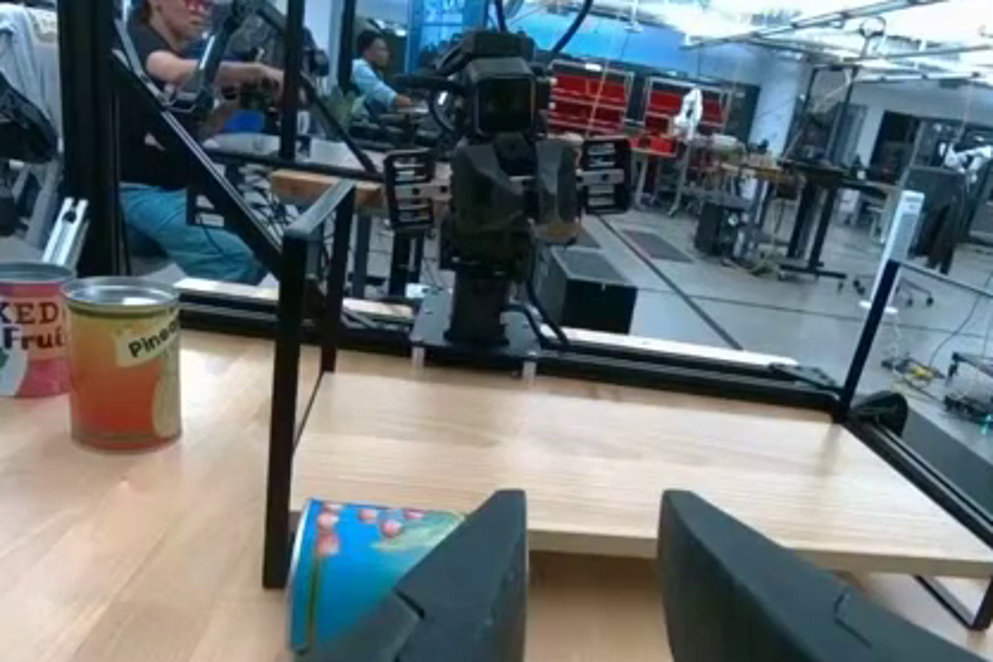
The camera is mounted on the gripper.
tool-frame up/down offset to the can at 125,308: down 5.0 cm
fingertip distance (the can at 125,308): 43.8 cm
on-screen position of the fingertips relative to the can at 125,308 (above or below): below
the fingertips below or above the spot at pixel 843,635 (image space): above
